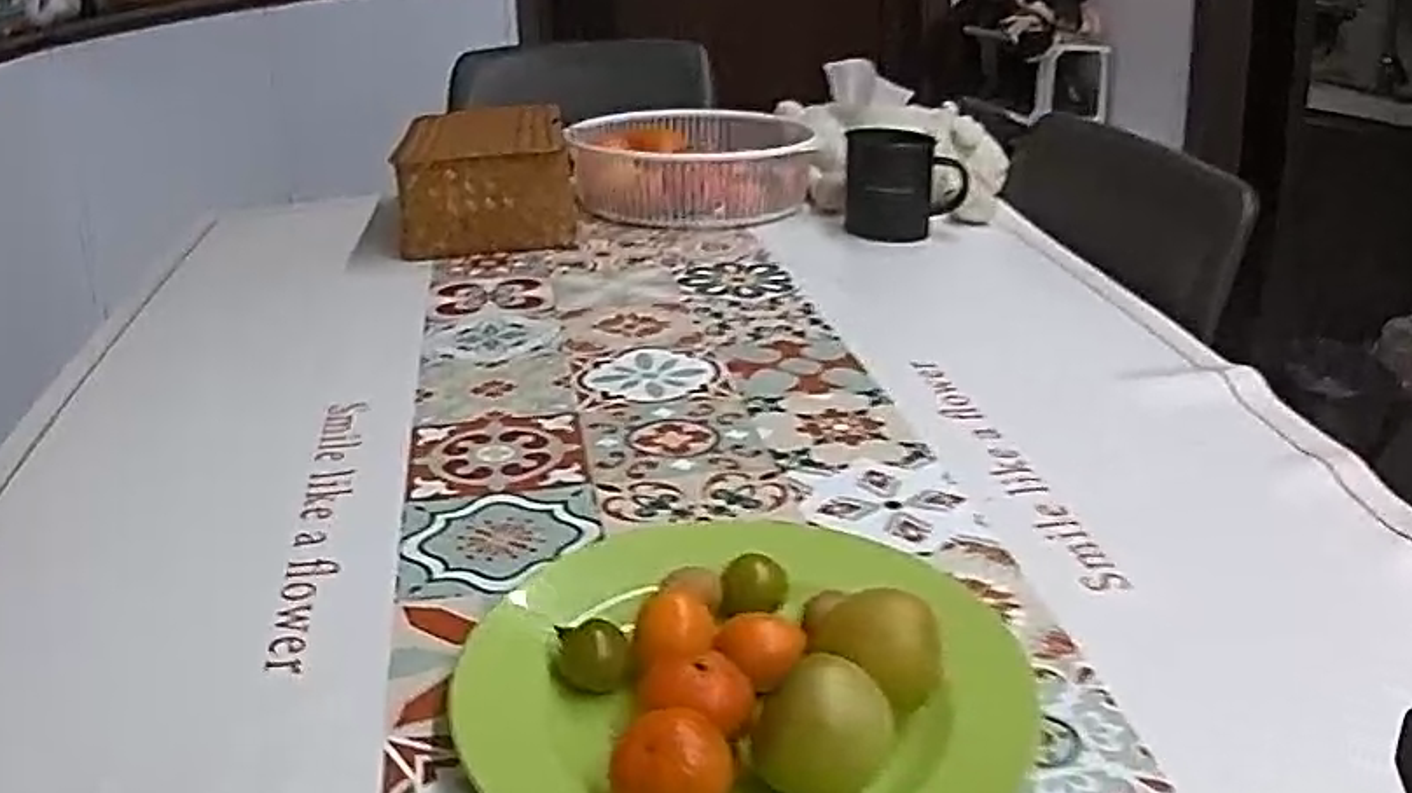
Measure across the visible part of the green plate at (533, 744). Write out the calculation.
Physical size ≈ 21.2 cm
Opposite edges: (451, 717), (1037, 717)
Size in pixels = 1037 − 451 = 586 px
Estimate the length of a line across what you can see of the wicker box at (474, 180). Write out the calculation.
Physical size ≈ 15.0 cm
Opposite edges: (399, 187), (570, 173)
Size in pixels = √((570 − 399)² + (187 − 173)²) = 172 px
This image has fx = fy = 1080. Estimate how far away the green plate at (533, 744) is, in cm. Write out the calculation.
Depth = focal length × physical size ÷ size in pixels = 1080 × 21.2 ÷ 586 = 39.1 cm
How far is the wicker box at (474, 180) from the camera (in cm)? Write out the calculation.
Depth = focal length × physical size ÷ size in pixels = 1080 × 15.0 ÷ 172 = 94.2 cm
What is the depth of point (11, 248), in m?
1.567
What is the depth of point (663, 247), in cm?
92.7
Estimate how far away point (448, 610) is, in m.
0.475
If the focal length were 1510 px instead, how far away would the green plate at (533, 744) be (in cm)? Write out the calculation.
Depth = focal length × physical size ÷ size in pixels = 1510 × 21.2 ÷ 586 = 54.6 cm
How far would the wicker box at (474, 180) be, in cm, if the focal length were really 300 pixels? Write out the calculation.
Depth = focal length × physical size ÷ size in pixels = 300 × 15.0 ÷ 172 = 26.2 cm
